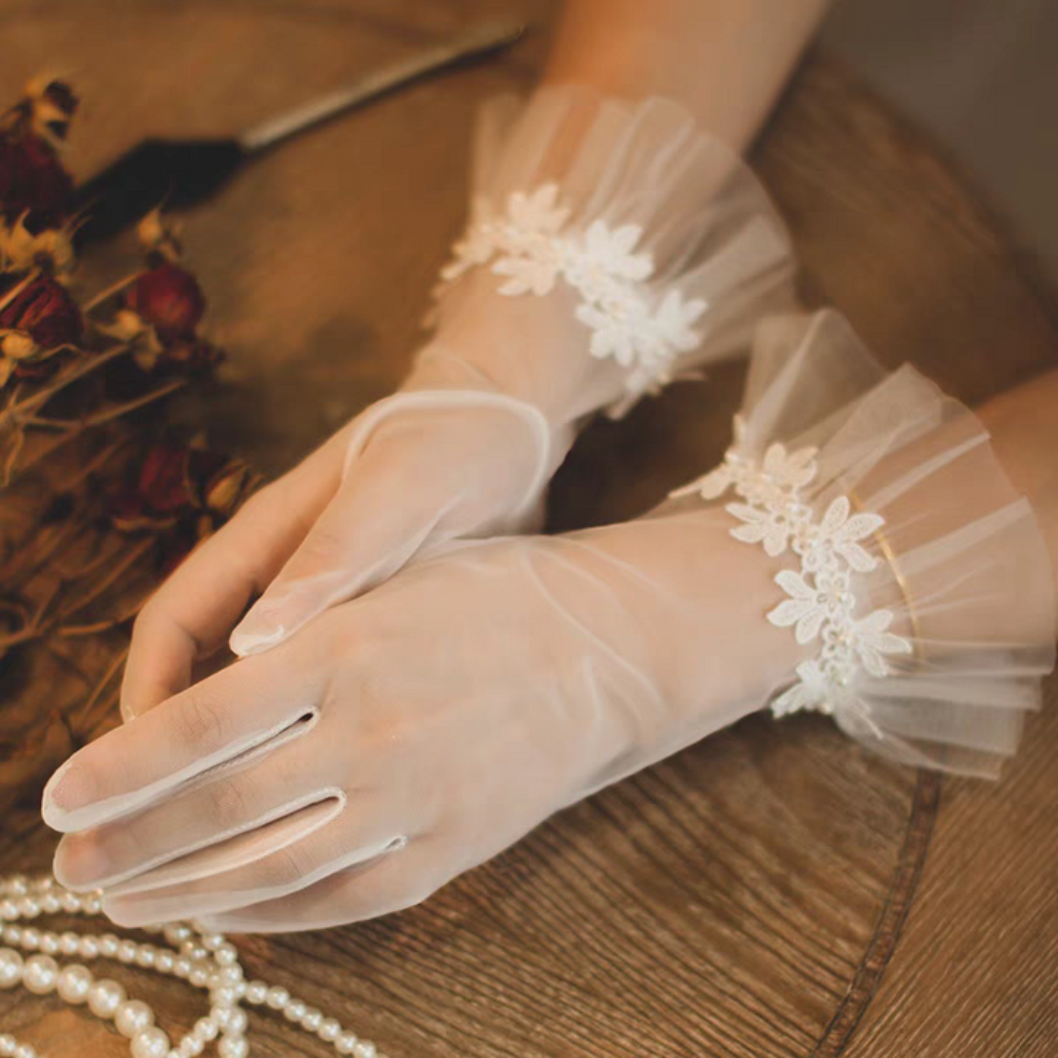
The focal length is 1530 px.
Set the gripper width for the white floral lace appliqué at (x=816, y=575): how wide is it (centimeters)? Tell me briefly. Measured across, the white floral lace appliqué at (x=816, y=575) comes to 3.1 centimeters.
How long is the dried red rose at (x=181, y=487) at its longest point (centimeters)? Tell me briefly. The estimate for the length of the dried red rose at (x=181, y=487) is 3.6 centimeters.
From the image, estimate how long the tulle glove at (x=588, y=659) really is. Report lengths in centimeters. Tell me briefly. The maximum extent of the tulle glove at (x=588, y=659) is roughly 25.5 centimeters.
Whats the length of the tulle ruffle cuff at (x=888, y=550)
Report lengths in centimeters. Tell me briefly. End to end, the tulle ruffle cuff at (x=888, y=550) spans about 13.1 centimeters.
